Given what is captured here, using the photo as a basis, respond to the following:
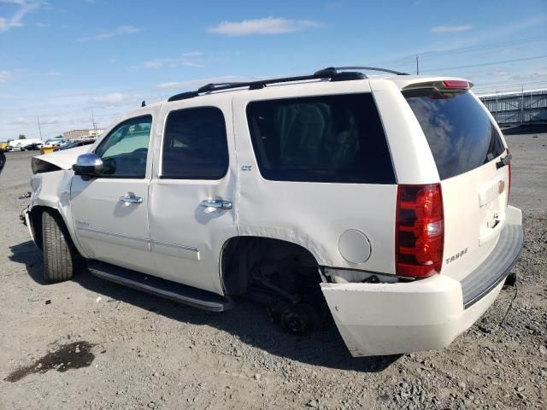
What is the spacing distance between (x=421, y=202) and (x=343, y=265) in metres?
0.61

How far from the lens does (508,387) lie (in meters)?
2.70

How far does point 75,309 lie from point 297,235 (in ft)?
8.99

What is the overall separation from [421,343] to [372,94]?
1.51m

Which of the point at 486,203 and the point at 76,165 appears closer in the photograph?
the point at 486,203

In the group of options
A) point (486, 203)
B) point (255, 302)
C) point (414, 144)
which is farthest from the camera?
point (255, 302)

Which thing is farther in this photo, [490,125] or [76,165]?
[76,165]

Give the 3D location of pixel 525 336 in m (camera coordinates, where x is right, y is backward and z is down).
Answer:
(1.82, -3.20, 0.96)

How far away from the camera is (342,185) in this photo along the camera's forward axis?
8.83ft

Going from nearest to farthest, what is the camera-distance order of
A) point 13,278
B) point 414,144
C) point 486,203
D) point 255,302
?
1. point 414,144
2. point 486,203
3. point 255,302
4. point 13,278

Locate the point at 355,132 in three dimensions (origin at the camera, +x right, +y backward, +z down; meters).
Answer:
(0.50, -2.71, -0.44)

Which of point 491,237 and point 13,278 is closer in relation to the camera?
point 491,237

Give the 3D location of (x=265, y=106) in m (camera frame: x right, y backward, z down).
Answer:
(-0.06, -3.13, -0.70)

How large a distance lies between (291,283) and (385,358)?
879mm

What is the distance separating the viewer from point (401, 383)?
2.85 m

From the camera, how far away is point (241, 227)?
3.15m

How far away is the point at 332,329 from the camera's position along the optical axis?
3.58 meters

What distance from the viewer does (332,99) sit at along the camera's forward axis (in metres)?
2.80

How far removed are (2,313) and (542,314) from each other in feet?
16.2

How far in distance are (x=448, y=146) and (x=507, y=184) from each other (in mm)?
1123

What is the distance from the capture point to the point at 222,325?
3.83 m

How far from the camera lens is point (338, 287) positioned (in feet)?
8.87

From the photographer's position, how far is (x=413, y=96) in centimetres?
271
